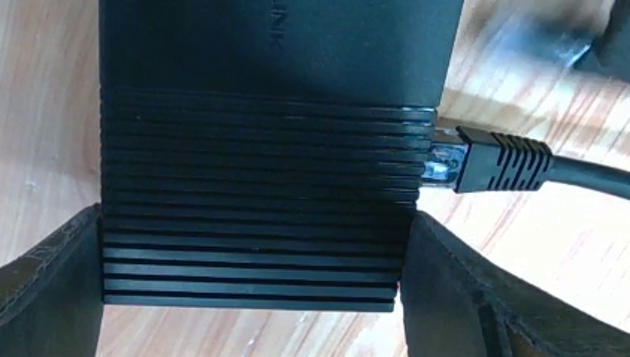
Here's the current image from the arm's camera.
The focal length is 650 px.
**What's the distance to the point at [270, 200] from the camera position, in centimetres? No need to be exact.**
13 centimetres

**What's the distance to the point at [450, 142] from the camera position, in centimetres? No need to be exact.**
14 centimetres

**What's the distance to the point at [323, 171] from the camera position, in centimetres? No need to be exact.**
13 centimetres

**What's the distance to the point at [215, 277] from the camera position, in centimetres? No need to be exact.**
14 centimetres

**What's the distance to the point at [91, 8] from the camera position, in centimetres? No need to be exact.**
13 centimetres

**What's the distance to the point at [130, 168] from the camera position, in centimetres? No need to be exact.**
12 centimetres

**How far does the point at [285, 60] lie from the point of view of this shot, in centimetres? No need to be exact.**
12 centimetres

